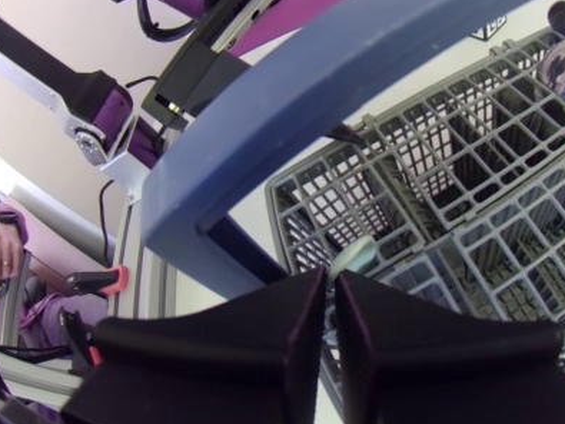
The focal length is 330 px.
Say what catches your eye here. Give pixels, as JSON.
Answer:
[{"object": "utensil", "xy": [355, 254]}]

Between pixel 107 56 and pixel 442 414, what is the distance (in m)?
1.533

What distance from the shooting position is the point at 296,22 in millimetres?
491

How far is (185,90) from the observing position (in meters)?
0.132

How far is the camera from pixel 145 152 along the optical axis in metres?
0.373

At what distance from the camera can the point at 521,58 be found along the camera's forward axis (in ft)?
0.428

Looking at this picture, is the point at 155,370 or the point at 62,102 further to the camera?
the point at 62,102

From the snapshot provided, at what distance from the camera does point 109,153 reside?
0.342 m

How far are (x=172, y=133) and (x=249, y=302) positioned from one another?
39.7cm

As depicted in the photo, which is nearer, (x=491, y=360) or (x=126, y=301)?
(x=491, y=360)

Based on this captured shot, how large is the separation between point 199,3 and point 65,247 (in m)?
1.367

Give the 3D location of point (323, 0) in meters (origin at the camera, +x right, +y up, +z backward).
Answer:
(0.062, 0.379, -0.495)

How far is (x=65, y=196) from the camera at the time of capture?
1134 millimetres

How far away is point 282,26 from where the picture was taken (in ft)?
1.657

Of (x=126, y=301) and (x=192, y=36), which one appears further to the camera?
(x=126, y=301)

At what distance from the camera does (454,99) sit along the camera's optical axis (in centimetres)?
15.3

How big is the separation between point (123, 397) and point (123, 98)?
36.5cm

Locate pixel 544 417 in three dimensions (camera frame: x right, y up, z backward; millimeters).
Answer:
(31, -28, -25)
